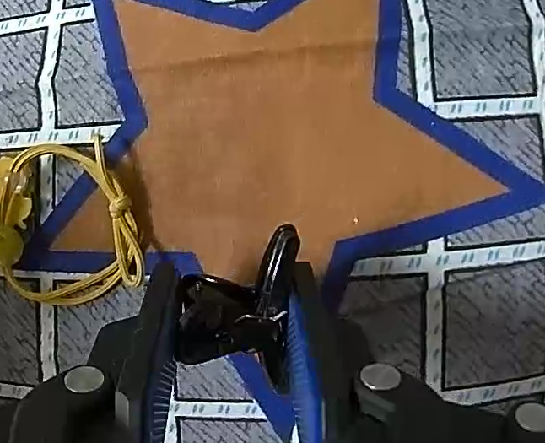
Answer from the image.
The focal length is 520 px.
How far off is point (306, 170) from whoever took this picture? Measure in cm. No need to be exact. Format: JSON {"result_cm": 15}
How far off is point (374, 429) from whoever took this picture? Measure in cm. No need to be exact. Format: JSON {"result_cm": 7}
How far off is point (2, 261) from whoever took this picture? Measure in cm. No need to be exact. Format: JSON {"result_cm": 15}
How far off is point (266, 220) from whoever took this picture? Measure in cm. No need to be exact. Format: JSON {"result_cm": 15}
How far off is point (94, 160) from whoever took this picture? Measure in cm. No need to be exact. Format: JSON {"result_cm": 15}
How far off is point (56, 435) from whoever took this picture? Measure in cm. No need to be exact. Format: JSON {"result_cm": 6}
